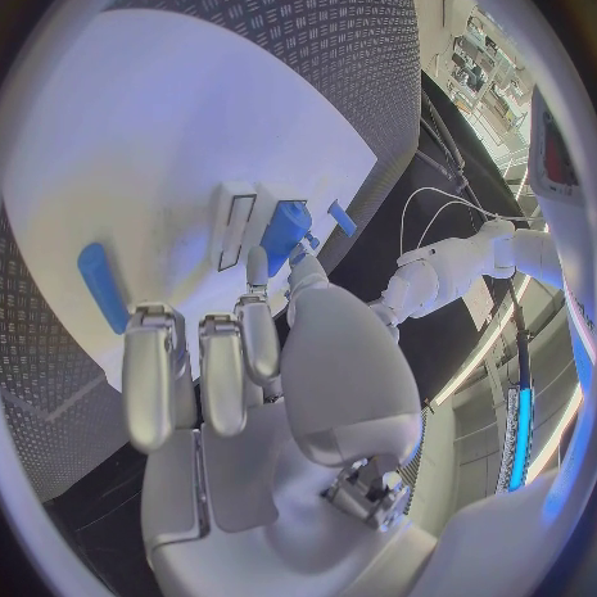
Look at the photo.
Given the surface at [342, 131] and the surface at [275, 190], the farther one from the lens is the surface at [342, 131].
The camera depth at the surface at [231, 190] is 89 mm.
By my estimate, the surface at [212, 122] is 60 mm from the camera.
